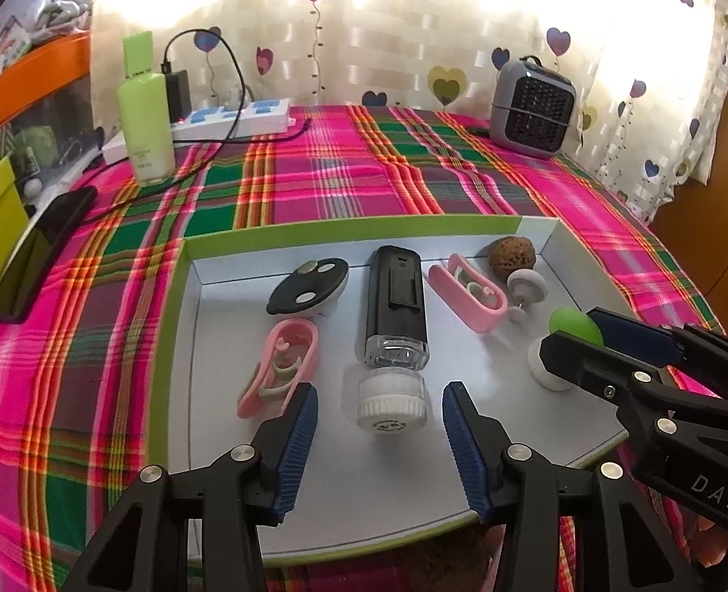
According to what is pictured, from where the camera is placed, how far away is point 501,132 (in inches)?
14.05

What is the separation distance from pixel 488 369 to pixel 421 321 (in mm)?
45

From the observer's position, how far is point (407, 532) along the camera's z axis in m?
0.097

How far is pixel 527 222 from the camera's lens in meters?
0.189

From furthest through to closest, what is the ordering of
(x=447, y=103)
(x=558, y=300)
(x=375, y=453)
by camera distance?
(x=447, y=103) → (x=558, y=300) → (x=375, y=453)

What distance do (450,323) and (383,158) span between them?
0.203 metres

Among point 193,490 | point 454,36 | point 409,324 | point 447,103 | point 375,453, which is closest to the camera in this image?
point 193,490

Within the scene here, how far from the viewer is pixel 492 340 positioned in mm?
162

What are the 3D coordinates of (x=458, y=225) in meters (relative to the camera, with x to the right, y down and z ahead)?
(0.054, -0.042, 0.179)

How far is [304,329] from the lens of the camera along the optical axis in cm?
13.9

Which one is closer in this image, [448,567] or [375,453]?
[448,567]

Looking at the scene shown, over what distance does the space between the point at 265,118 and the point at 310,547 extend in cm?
38.5

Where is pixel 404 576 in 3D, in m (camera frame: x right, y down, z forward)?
(0.014, 0.105, 0.087)

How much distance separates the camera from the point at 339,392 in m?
0.138

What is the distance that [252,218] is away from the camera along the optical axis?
8.54 inches

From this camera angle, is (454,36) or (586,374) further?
(454,36)

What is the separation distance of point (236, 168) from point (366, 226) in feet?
0.584

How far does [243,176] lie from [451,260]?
0.195 m

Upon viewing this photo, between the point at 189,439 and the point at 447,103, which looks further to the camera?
the point at 447,103

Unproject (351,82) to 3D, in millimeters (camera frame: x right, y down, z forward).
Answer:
(-24, -336, 428)

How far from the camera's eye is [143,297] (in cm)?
16.3

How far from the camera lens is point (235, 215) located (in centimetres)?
21.9

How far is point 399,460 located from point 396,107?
49.5cm
